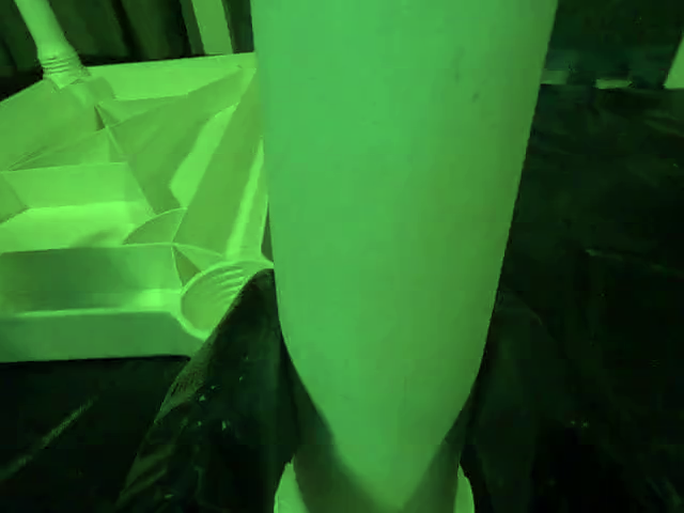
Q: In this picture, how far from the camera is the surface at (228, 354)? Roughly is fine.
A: About 7 cm
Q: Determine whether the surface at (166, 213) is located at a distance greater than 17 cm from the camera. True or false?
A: True
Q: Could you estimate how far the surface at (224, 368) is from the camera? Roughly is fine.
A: About 7 cm
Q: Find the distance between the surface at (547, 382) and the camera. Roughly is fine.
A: About 7 cm
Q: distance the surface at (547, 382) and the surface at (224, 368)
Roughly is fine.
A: About 5 cm
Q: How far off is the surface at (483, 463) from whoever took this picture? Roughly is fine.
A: About 8 cm
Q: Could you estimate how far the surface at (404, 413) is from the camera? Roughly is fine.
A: About 8 cm
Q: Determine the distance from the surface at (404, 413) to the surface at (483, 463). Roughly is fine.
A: About 2 cm
